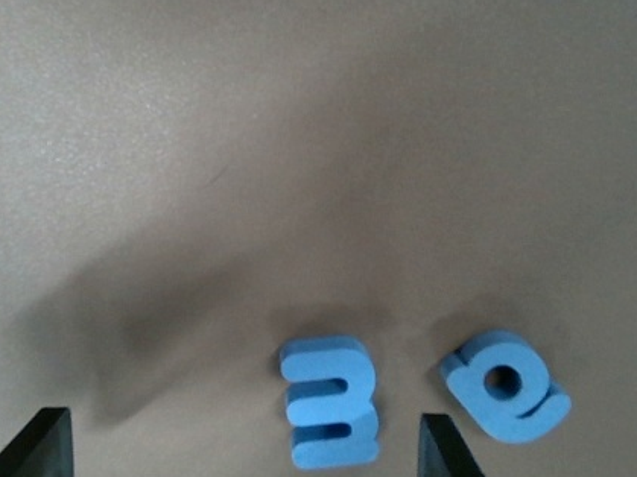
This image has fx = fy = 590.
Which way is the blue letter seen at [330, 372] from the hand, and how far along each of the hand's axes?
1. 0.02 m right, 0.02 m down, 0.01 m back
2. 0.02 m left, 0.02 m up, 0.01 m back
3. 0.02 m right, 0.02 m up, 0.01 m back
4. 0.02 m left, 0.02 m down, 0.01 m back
3
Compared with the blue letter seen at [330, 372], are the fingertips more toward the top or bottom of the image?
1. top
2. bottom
2
